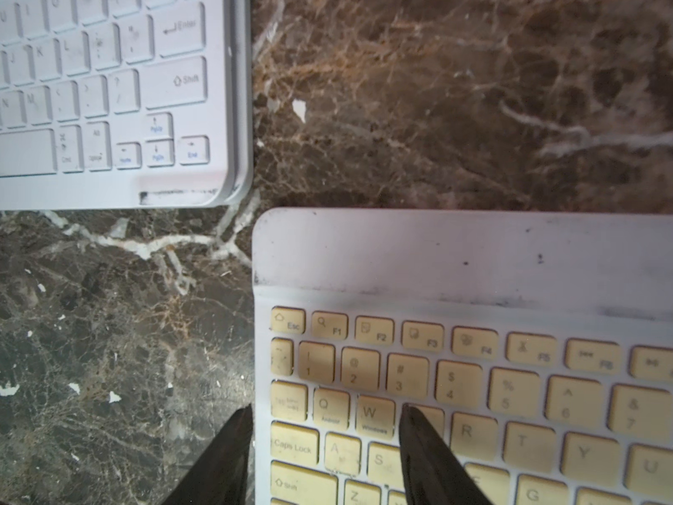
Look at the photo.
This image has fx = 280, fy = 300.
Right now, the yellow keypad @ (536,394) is 2.7 in from the gripper tips.
